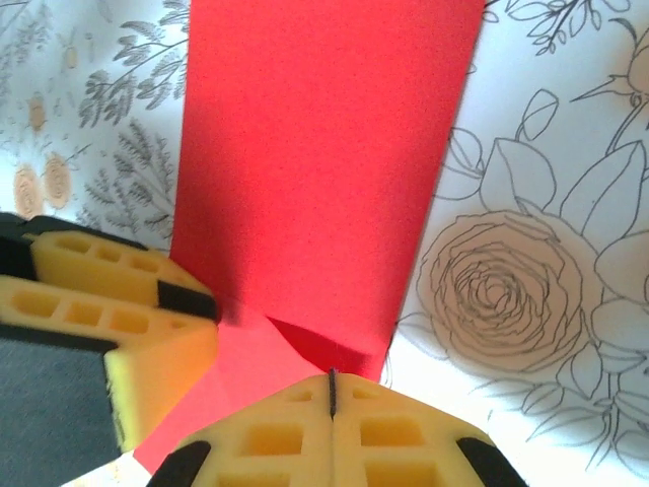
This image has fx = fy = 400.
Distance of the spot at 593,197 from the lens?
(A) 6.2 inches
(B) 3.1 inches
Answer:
(B)
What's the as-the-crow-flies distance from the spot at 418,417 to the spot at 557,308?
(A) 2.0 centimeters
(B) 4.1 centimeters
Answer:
(B)
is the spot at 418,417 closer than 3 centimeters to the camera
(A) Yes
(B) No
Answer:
(B)
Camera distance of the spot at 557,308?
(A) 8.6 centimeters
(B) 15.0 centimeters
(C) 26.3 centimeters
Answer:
(A)
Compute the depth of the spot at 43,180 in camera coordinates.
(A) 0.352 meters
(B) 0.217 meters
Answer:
(B)
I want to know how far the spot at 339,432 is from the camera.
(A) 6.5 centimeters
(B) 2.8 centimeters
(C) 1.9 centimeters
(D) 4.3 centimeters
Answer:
(A)
